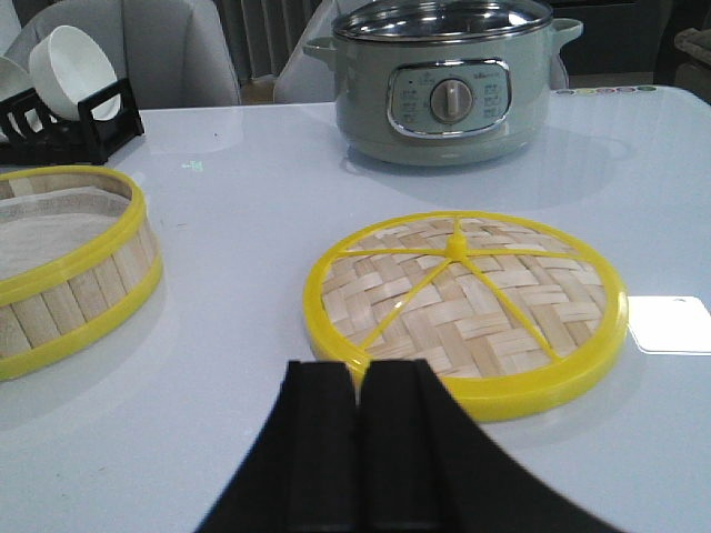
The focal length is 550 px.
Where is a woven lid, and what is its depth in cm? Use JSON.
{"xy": [512, 308], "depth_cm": 33.7}
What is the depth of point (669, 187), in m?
0.531
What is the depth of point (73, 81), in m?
0.678
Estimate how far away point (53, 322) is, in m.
0.364
